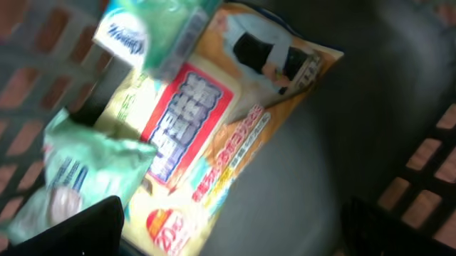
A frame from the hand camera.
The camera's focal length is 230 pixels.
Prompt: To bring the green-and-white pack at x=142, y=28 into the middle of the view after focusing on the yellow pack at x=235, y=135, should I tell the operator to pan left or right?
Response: left

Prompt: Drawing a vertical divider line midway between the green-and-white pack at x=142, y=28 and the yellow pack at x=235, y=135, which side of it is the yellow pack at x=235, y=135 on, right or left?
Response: right

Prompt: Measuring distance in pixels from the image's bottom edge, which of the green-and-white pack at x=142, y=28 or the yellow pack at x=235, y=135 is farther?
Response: the green-and-white pack

